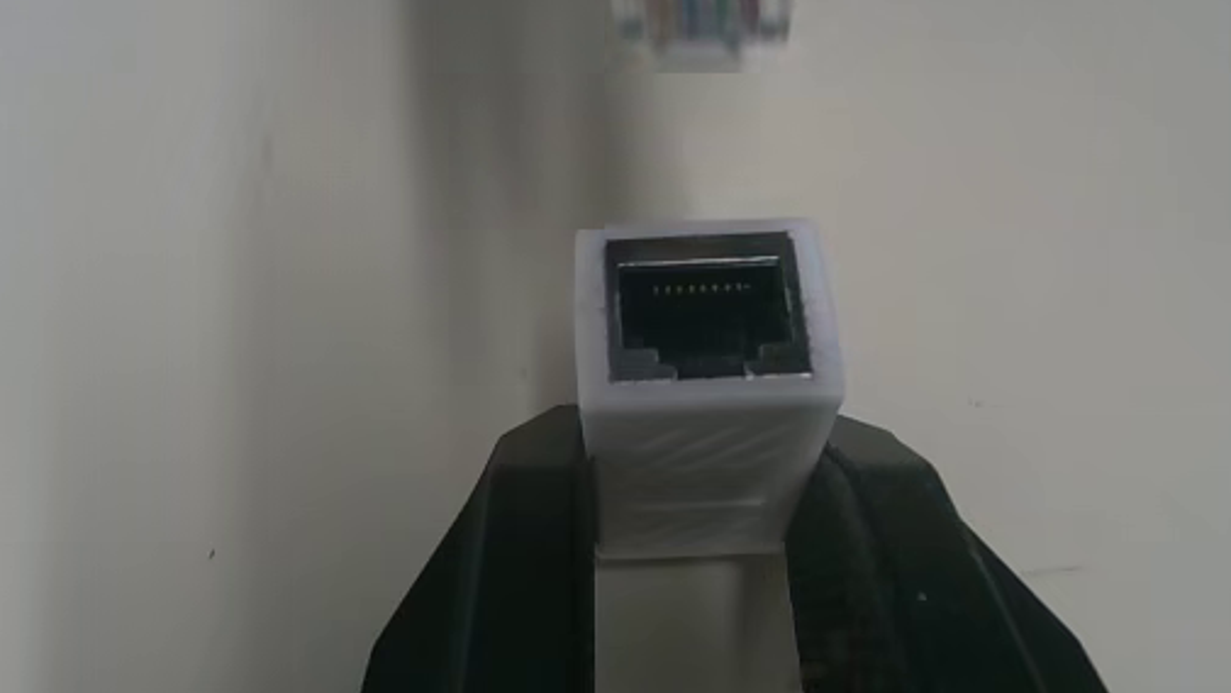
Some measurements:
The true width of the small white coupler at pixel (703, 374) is 2 cm.
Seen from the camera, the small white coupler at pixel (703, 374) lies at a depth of 8 cm.
